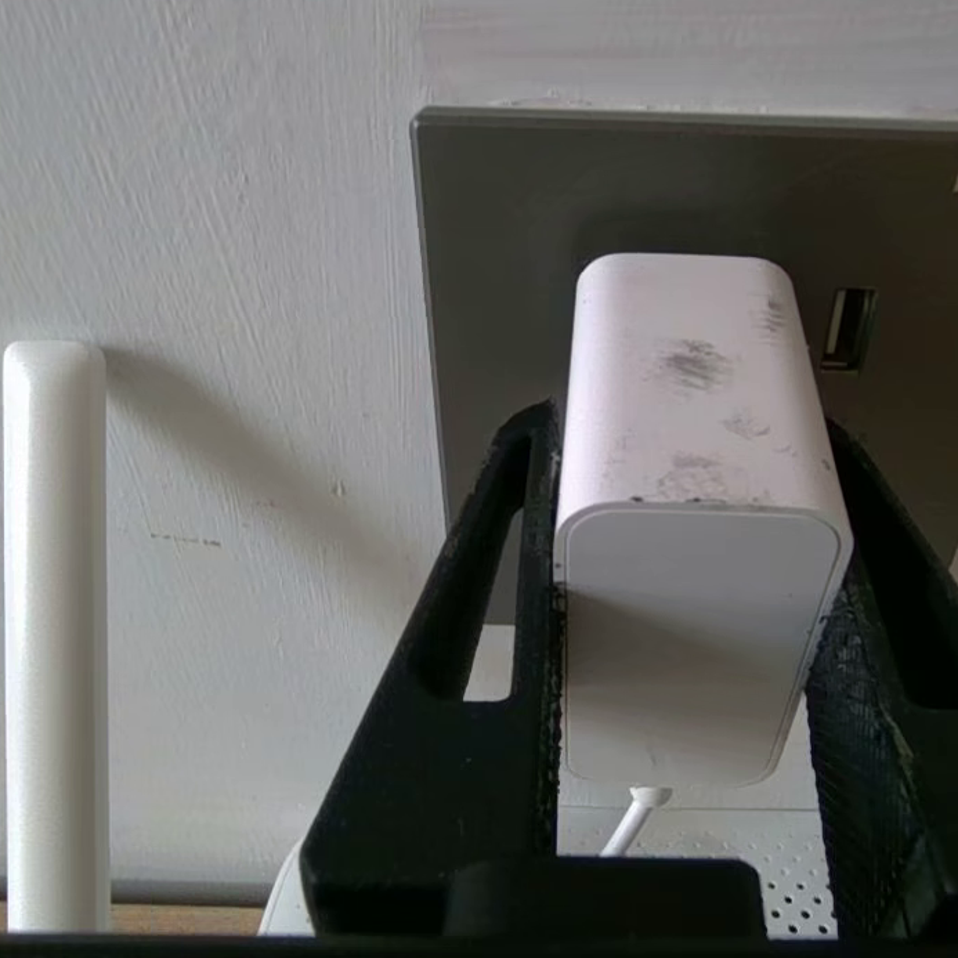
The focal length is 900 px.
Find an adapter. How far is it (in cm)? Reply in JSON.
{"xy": [697, 514], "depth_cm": 9.0}
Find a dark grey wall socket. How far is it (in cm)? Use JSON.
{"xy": [953, 349], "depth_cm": 13.1}
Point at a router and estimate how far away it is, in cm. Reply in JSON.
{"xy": [792, 878], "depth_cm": 20.2}
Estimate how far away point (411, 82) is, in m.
0.119
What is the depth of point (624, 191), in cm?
11.8
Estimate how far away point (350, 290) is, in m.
0.136
